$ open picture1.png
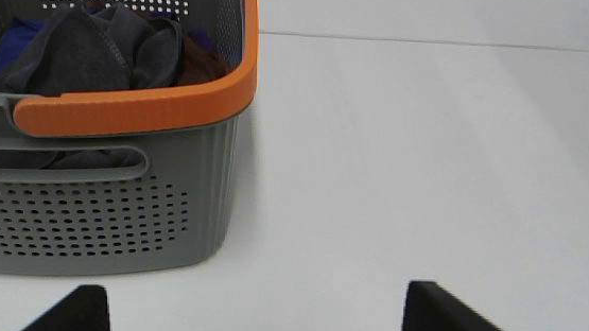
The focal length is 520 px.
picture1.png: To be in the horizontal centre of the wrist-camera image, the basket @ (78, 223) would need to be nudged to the right.
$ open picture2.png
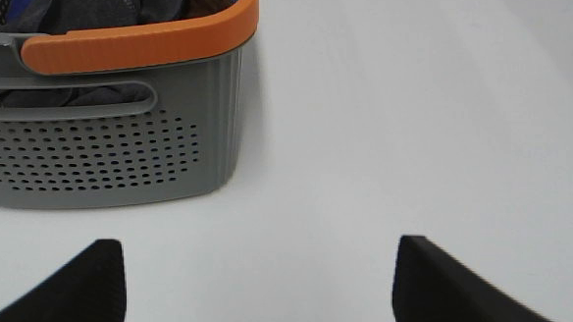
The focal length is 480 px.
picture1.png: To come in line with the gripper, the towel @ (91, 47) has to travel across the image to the right.
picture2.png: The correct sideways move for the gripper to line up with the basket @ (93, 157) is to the left.
